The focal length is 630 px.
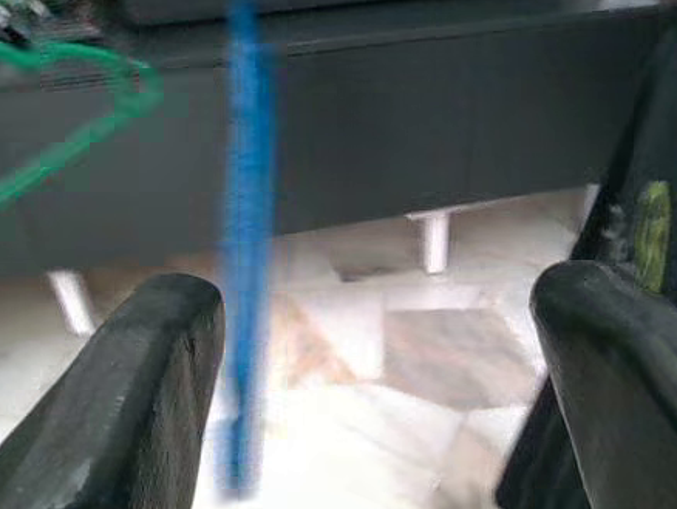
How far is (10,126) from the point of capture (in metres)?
0.893

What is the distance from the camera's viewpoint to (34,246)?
3.328 feet

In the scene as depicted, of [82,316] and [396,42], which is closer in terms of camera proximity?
[396,42]

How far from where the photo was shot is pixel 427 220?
126.5 centimetres

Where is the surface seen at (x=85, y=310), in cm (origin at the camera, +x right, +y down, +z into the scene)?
(-48.4, 10.7, 121.3)

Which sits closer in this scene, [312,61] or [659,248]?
[659,248]

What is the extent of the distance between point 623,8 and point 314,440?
33.89 inches

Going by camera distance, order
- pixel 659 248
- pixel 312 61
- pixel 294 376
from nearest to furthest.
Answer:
pixel 659 248, pixel 312 61, pixel 294 376

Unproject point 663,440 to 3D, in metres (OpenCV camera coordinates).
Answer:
(0.034, 0.020, 0.065)

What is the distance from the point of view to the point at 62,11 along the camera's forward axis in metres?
1.052

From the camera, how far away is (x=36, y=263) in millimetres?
1037

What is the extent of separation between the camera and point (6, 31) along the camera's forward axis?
95.1 cm

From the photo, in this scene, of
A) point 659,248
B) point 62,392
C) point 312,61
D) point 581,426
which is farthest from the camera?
point 312,61

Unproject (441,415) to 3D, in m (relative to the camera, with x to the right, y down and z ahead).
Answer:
(0.174, 0.270, 1.053)

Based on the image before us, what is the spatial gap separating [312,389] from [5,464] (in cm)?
107.5

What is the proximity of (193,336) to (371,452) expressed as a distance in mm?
969

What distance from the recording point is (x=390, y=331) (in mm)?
1224

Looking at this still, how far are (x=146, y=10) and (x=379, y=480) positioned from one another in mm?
815

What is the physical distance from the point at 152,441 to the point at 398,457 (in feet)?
3.224

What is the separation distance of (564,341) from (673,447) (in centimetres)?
2.8

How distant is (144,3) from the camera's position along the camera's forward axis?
3.237ft

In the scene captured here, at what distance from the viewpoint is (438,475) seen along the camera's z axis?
0.961 meters

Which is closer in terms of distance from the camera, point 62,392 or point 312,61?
point 62,392
